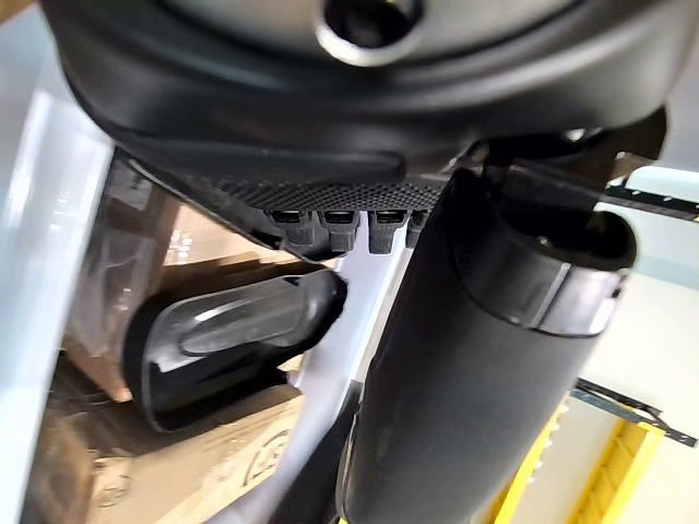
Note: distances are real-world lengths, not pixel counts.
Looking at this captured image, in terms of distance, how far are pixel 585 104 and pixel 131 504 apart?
1.433ft

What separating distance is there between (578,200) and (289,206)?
0.241 feet

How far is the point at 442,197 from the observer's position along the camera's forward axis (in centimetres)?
6.8

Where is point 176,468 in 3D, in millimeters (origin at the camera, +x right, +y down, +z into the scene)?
(-196, 200, 343)

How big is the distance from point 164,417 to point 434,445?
0.334 metres

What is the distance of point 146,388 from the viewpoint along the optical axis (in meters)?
0.301

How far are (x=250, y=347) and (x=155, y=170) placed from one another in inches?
9.50

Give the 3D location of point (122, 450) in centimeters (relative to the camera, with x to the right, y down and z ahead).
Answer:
(-22.4, 16.1, 30.5)

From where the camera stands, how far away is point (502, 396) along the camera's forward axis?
0.069m

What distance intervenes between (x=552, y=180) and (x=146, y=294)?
344mm

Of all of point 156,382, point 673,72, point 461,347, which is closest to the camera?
point 673,72

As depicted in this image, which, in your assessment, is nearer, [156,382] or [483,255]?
[483,255]

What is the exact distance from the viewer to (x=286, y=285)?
0.386 meters

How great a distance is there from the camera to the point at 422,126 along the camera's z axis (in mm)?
51

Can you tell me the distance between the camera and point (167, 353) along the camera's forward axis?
32.1cm

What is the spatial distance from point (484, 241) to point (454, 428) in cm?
4.2

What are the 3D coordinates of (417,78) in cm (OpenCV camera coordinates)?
(0.7, -2.7, 4.5)

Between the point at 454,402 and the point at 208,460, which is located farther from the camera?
the point at 208,460

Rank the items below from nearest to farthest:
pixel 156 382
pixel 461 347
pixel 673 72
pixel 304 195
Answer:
pixel 673 72
pixel 461 347
pixel 304 195
pixel 156 382

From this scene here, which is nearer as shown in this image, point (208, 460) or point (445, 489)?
point (445, 489)

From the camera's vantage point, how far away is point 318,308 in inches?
17.40

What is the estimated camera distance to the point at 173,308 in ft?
0.991

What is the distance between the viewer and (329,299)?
0.458 m
